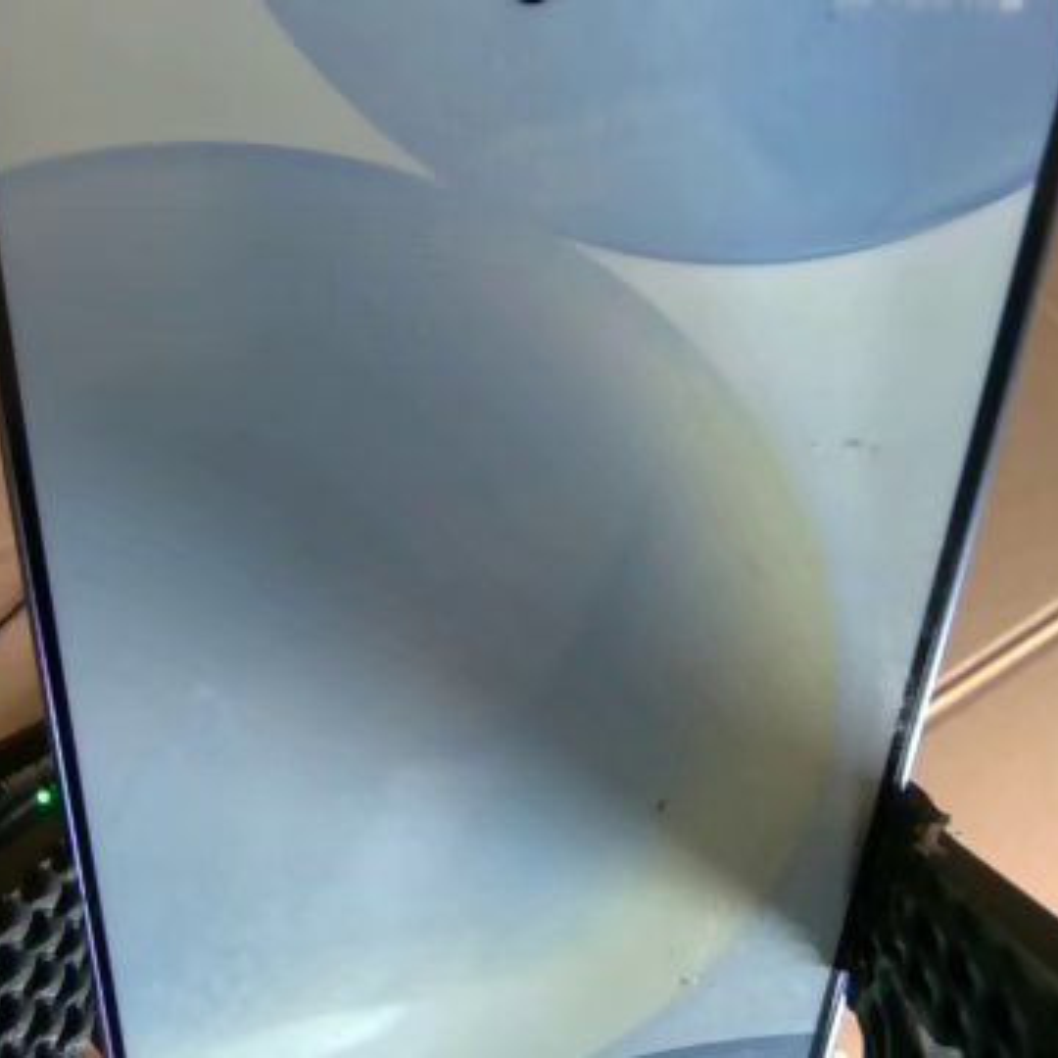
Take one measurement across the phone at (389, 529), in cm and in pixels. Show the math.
Real span ≈ 7.7 cm
Endpoints: (19, 529), (968, 529)
Span in the image = 968 − 19 = 949 px
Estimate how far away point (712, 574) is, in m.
0.08
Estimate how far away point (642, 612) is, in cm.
8.0
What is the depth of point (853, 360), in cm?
7.1
